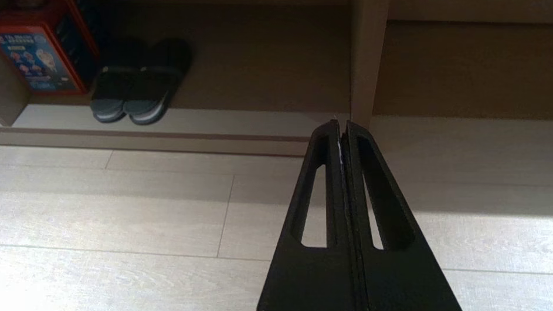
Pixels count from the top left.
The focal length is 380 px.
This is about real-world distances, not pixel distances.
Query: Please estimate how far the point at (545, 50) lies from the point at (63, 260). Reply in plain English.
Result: The estimated distance from the point at (63, 260) to the point at (545, 50) is 1.316 m.
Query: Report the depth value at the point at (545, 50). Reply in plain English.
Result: The camera is separated from the point at (545, 50) by 1.017 m.
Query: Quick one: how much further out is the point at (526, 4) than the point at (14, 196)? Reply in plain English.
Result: The front-to-back separation from the point at (14, 196) back to the point at (526, 4) is 0.138 m.
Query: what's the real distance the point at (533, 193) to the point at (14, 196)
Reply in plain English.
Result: Going straight from the point at (533, 193) to the point at (14, 196) covers 1.151 m.
